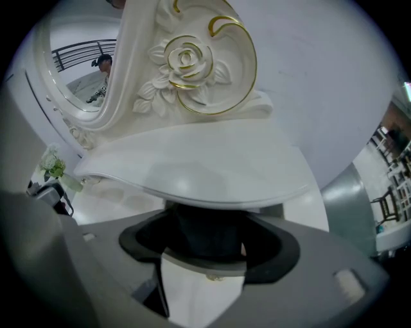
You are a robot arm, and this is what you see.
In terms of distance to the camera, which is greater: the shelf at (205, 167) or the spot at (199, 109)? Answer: spot at (199, 109)
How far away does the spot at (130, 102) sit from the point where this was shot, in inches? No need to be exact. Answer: 5
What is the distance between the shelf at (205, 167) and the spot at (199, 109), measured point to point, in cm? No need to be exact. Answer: 10
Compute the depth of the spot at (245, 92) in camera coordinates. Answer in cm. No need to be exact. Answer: 12
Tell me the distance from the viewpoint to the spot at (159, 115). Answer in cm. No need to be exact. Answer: 16
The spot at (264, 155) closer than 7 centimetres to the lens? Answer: No
